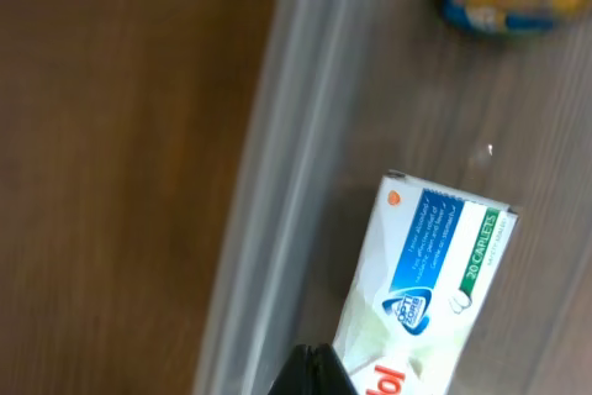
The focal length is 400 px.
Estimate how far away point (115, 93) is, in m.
0.184
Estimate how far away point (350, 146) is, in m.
0.174
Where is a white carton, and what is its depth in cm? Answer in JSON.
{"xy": [437, 235], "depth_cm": 13.7}
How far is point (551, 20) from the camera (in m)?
0.140
